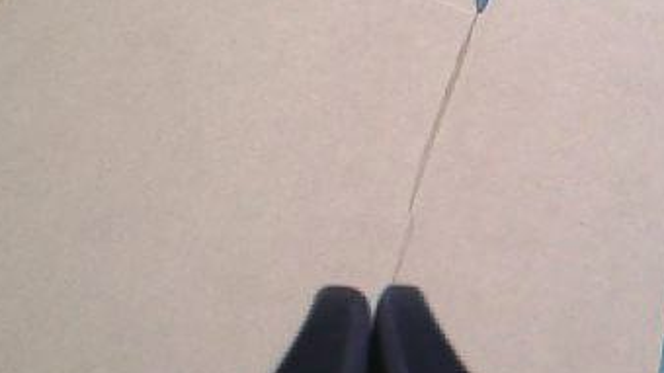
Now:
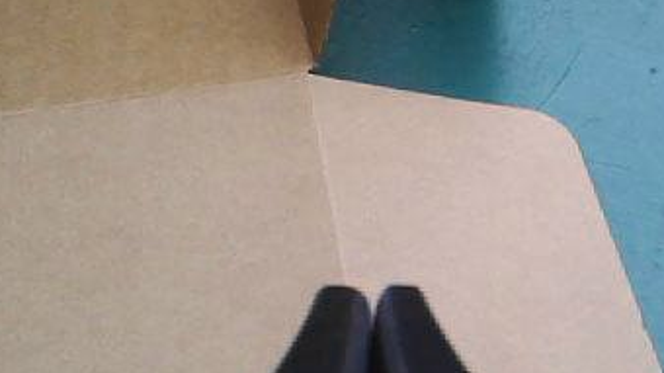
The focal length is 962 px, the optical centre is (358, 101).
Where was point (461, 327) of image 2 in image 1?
out of view
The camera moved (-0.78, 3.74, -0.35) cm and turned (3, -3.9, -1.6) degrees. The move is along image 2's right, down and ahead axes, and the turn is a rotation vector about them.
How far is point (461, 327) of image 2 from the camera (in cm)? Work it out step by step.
Same point in image 1: out of view, so can't triangulate
Depth by eye: about 32.3 cm
